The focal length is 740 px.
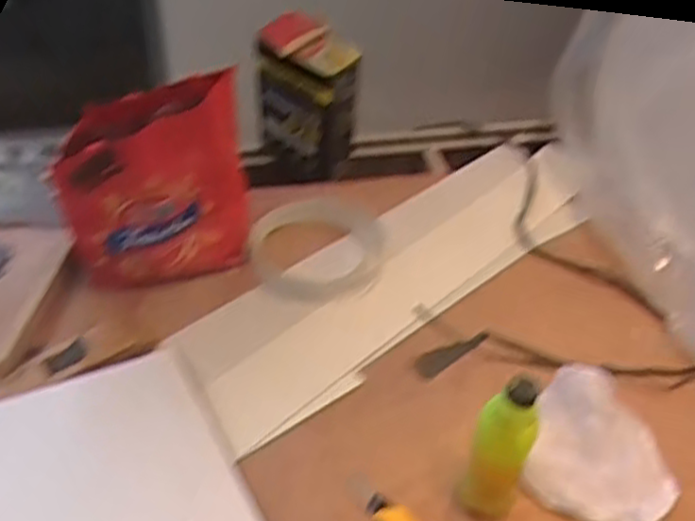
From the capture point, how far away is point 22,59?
5.134ft

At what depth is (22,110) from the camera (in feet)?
5.294

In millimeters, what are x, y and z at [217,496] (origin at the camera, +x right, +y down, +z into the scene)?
(-141, 256, 800)

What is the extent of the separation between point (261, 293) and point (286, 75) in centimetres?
34.7

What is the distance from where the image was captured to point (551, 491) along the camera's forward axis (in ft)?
2.813

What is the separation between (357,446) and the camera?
0.914 meters

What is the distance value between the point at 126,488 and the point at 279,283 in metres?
0.404

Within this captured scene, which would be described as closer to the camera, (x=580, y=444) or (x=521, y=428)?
(x=521, y=428)

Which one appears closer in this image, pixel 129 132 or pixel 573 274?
pixel 129 132

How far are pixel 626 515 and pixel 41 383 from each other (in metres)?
0.699

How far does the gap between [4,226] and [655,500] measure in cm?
98.9

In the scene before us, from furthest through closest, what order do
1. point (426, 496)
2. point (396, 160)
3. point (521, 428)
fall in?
point (396, 160) > point (426, 496) > point (521, 428)

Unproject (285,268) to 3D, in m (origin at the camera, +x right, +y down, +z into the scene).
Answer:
(-0.091, 0.012, 1.091)

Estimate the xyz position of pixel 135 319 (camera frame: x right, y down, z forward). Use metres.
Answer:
(-0.302, 0.084, 1.049)

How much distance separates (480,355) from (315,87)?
1.563 feet

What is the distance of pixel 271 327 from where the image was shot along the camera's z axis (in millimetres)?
1109

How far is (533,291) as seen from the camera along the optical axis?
112.1 cm

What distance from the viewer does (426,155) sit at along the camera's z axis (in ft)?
4.897

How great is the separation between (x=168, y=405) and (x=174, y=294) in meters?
0.256

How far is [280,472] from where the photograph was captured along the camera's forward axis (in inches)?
33.37

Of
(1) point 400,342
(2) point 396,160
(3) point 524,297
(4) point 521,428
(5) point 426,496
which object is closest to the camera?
(4) point 521,428

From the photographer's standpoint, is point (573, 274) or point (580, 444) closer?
point (580, 444)

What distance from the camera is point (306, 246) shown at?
43.73 inches
